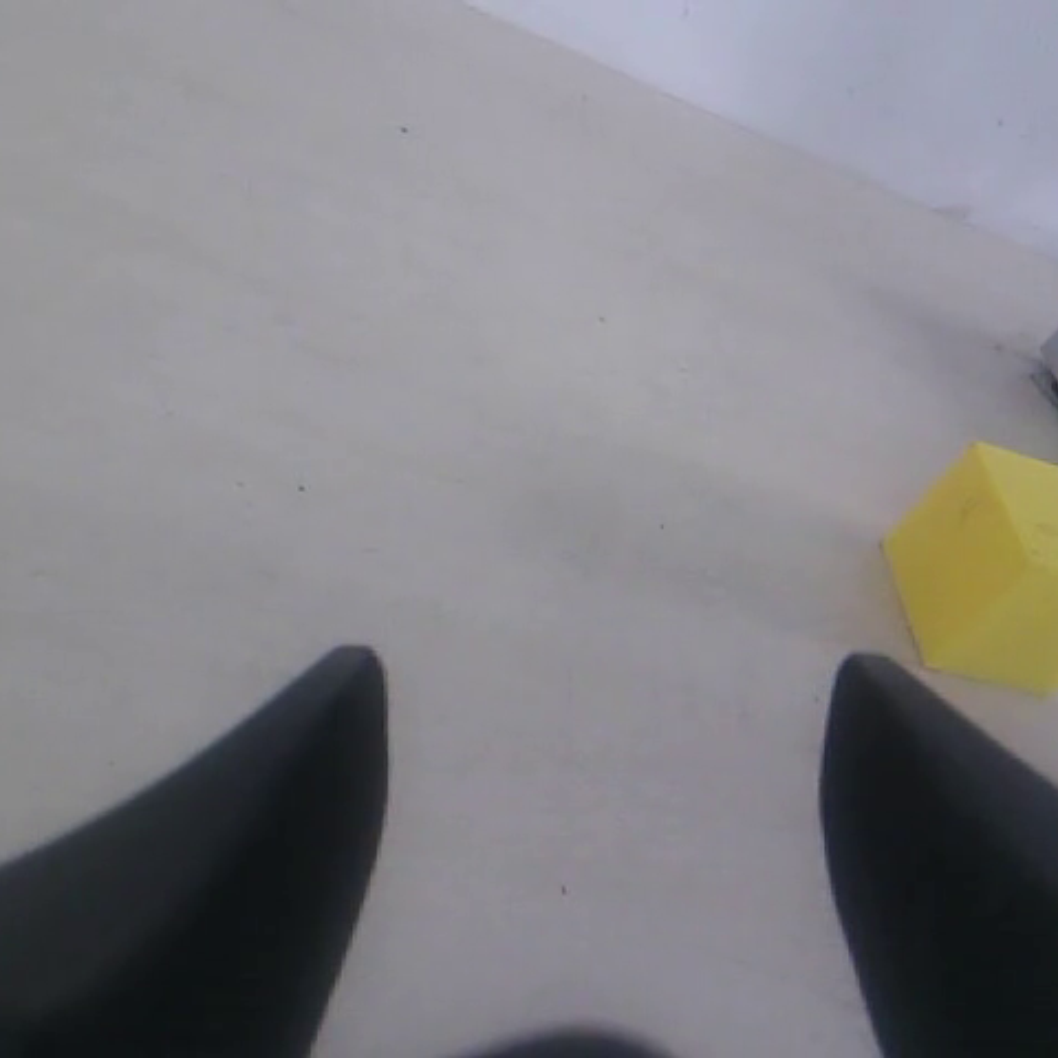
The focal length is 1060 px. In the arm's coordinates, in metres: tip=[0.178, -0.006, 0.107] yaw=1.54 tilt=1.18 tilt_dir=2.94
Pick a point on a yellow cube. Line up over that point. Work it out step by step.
Yellow cube: pixel (1017, 569)
Going straight down, the gripper lands: below the picture
Error right in the picture ~ 0.190 m
Error up in the picture ~ 0.165 m
Picture right, in the arm's axes = (cos(yaw), sin(yaw)) = (cos(1.54), sin(1.54)) = (0.031, 1.000)
Picture up, in the arm's axes = (-sin(yaw), cos(yaw)) = (-1.000, 0.031)
Move = error right * picture right + error up * picture up = 0.190 * (0.031, 1.000) + 0.165 * (-1.000, 0.031) = (-0.159, 0.195) m
Goal = tip + move = (0.178, -0.006) + (-0.159, 0.195) = (0.019, 0.189) m
Length of the move = sqrt((-0.159)**2 + 0.195**2) = 0.252 m
Lined up already (within 0.02 m)? 0.252 >= 0.02, so no
